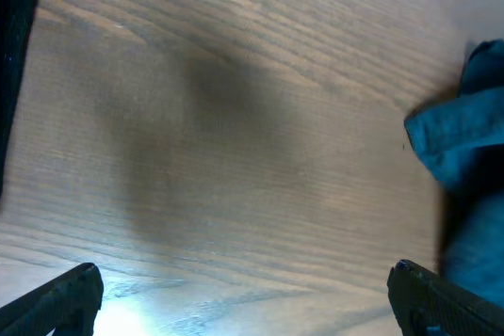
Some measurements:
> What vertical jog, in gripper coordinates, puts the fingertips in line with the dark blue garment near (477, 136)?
24 millimetres down.
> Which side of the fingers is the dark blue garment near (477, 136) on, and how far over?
217 millimetres right.
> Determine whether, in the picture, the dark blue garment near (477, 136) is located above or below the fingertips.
Above.
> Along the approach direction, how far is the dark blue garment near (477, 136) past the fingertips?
Approx. 199 millimetres.
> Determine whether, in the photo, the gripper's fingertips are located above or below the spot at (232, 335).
Above.
